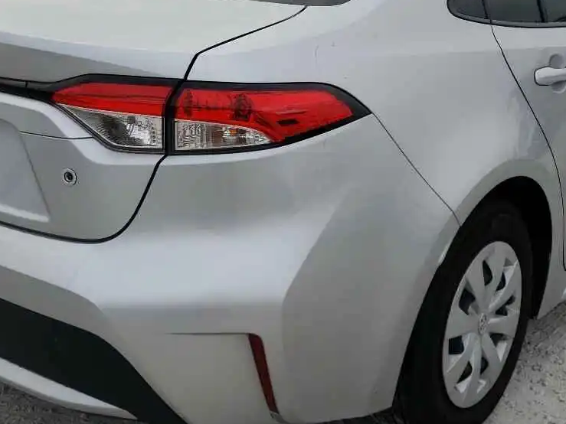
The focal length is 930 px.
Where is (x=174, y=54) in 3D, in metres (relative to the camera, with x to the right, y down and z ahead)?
(-0.23, -0.33, 1.94)

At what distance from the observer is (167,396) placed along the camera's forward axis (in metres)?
2.05

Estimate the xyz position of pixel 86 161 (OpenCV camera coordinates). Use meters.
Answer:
(-0.42, -0.11, 1.98)

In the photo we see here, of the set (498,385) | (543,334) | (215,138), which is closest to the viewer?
(215,138)

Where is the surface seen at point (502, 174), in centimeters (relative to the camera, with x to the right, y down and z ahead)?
(58, -10, 244)

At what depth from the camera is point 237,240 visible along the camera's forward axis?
6.42 feet

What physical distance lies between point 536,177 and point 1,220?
144 cm

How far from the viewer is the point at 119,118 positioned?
1944 millimetres

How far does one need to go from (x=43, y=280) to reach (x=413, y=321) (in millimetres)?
876

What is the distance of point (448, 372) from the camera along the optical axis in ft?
8.19

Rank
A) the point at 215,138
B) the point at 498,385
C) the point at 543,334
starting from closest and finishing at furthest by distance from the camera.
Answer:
the point at 215,138
the point at 498,385
the point at 543,334

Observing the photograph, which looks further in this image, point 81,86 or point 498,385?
point 498,385

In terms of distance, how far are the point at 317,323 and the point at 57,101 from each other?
2.42 ft

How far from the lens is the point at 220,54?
6.36 ft

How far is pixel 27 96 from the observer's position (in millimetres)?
2045

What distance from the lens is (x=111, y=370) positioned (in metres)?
2.03

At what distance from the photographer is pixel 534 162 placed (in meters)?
2.58

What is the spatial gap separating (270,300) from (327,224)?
0.20 metres

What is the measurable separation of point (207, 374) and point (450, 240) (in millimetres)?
684

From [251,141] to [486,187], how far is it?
2.43 ft

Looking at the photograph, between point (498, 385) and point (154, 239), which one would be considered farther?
point (498, 385)

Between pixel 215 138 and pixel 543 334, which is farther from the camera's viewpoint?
pixel 543 334

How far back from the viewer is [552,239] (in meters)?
2.81
